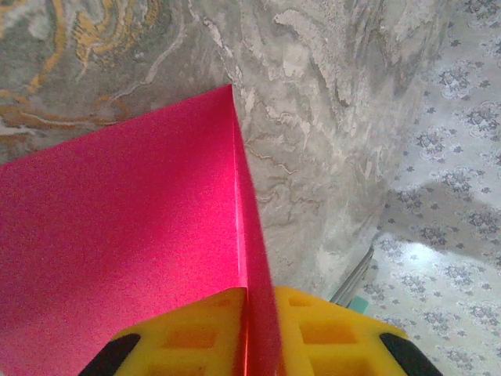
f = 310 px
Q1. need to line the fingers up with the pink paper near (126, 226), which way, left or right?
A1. left

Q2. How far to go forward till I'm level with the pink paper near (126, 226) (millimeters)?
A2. 7

